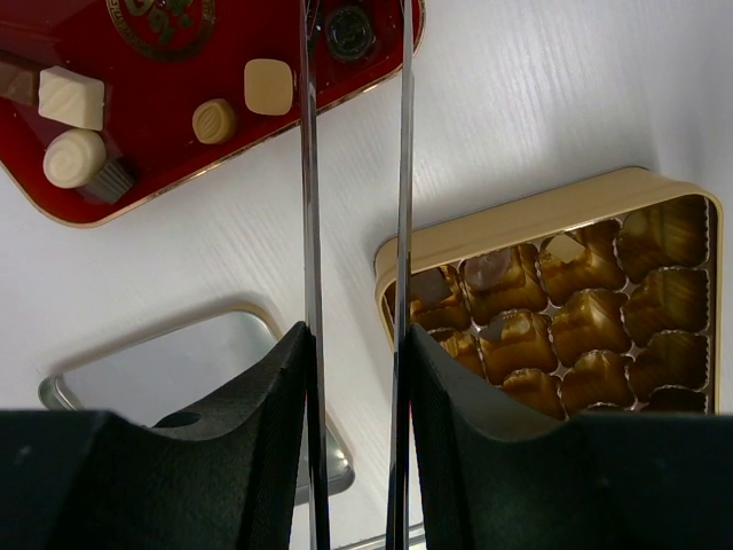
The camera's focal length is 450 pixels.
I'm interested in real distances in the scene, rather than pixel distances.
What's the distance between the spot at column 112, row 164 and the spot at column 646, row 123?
304 mm
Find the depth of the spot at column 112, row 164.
249 mm
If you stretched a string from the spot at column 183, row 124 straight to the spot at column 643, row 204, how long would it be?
248 mm
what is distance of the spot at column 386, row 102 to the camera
250 mm
